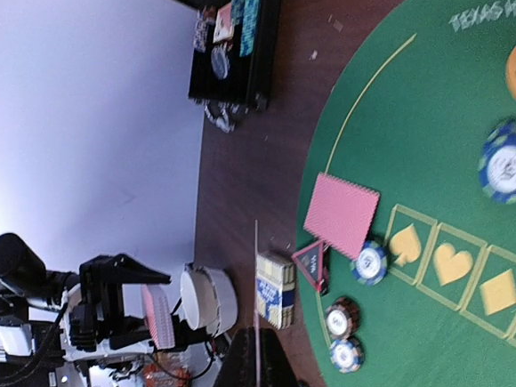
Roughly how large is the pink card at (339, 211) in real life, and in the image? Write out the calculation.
Real size ~ 6.5 cm
Endpoints: (329, 244), (350, 182)
Size in pixels = sqrt((350 - 329)**2 + (244 - 182)**2) = 65 px
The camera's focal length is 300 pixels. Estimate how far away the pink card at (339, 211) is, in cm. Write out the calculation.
Distance from the camera = focal length * real size / size in pixels = 300 * 6.5 / 65 = 30.0 cm
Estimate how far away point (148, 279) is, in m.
0.309
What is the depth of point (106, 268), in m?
0.296
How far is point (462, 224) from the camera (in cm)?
18.0
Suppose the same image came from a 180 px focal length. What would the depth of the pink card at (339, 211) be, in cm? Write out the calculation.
Distance from the camera = focal length * real size / size in pixels = 180 * 6.5 / 65 = 18.0 cm
